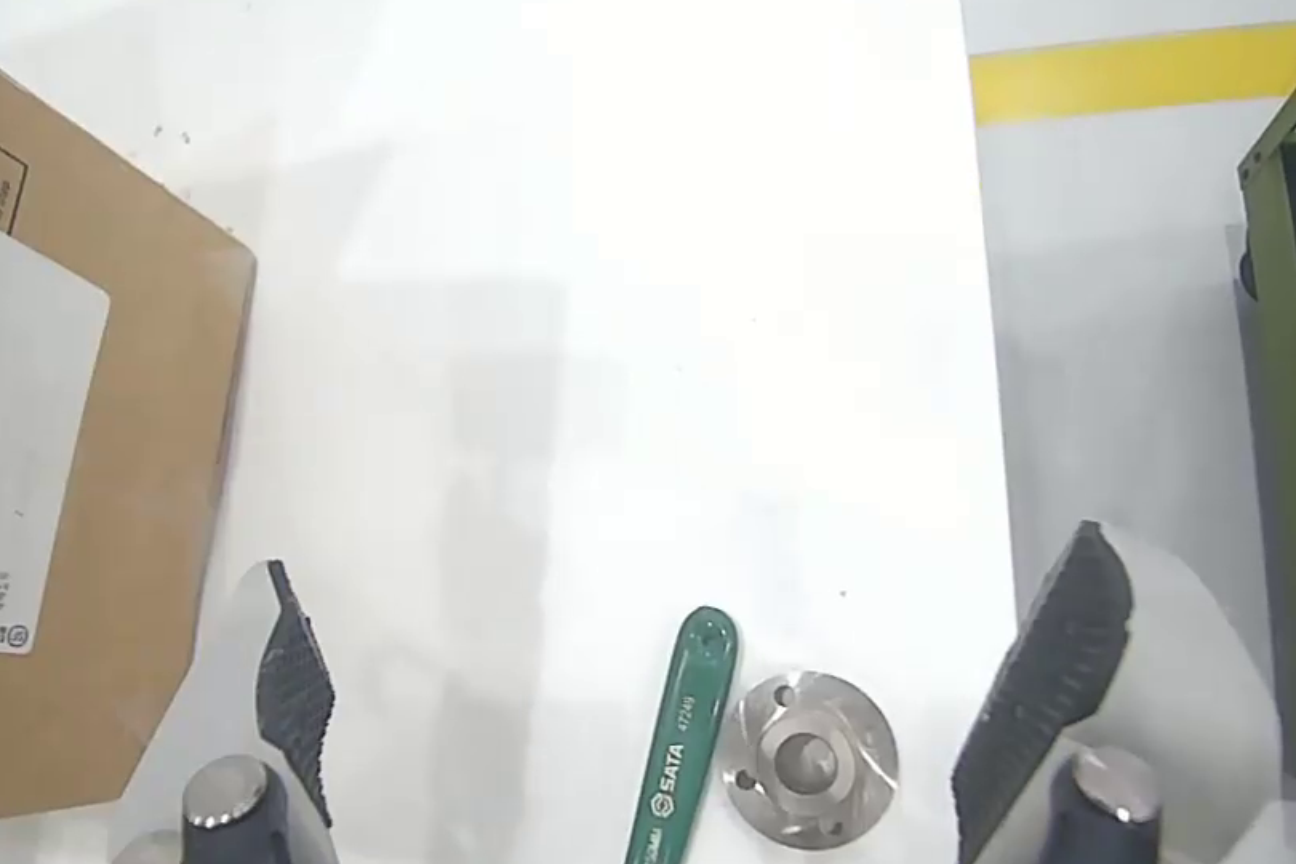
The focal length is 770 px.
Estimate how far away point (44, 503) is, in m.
0.255
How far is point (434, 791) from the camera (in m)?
0.285
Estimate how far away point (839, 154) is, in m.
0.287
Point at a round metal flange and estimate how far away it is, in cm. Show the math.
Location: (804, 757)
Edges: (744, 695), (873, 824)
Size in the image = √((873 - 744)² + (824 - 695)²) = 182 px
Real size ≈ 5.7 cm
Depth = focal length × real size / size in the image = 770 × 5.7 / 182 = 24.1 cm
